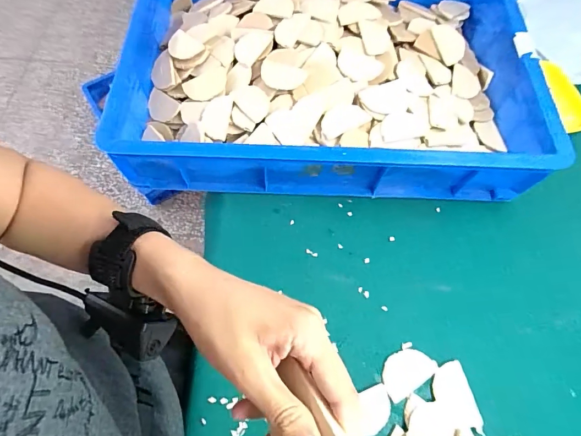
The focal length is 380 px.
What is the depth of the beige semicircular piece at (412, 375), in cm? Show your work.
Edges: (390, 398), (435, 361)
Physical span ≈ 7.2 cm
Span in pixels = √((435 - 390)² + (398 - 361)²) = 58 px
Distance from the camera = focal length · physical span / span in pixels = 380 · 7.2 / 58 = 47.2 cm
